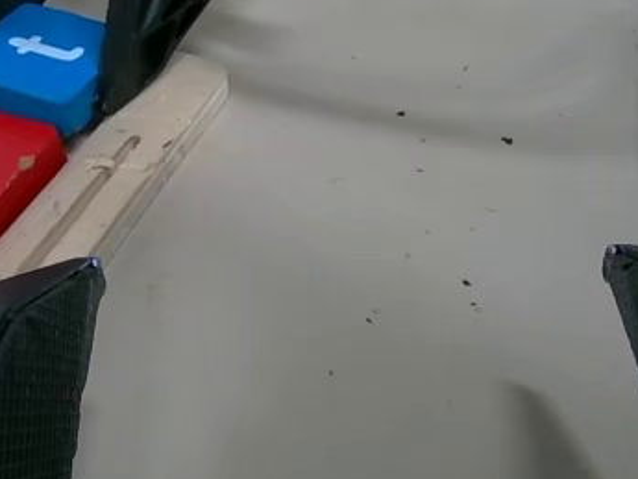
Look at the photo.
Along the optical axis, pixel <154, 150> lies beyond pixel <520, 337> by 1 in.
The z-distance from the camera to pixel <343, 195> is 6 in.
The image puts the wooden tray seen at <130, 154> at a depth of 6 in.
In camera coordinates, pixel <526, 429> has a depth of 5 in.
